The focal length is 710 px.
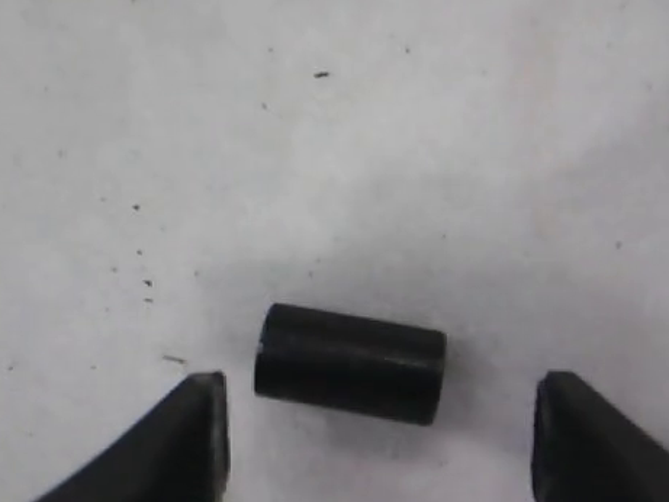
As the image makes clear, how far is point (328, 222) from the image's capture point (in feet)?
0.46

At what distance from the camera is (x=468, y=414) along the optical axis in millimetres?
145

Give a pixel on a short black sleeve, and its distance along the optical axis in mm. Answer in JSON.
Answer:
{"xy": [351, 364], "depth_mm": 134}

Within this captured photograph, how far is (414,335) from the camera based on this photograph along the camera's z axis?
0.451 ft

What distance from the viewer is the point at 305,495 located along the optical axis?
15.2 cm

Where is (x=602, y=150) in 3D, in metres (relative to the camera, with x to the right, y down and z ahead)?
(0.050, -0.019, 0.131)

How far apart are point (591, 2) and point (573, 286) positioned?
53 mm

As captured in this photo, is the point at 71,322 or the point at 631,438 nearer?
the point at 631,438

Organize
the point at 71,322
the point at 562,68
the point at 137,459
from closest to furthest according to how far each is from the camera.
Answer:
the point at 137,459 → the point at 562,68 → the point at 71,322

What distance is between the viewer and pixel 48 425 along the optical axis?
0.507 ft

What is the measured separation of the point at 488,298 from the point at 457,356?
1.4 cm

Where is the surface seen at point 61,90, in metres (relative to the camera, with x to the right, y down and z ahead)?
(-0.052, -0.031, 0.139)

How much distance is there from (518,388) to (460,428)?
15 mm

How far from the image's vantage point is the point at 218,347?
5.79 inches

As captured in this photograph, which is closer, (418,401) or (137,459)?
(137,459)

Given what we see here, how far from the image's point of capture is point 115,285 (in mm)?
146

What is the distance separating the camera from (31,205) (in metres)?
0.14

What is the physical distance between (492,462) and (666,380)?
3.9cm
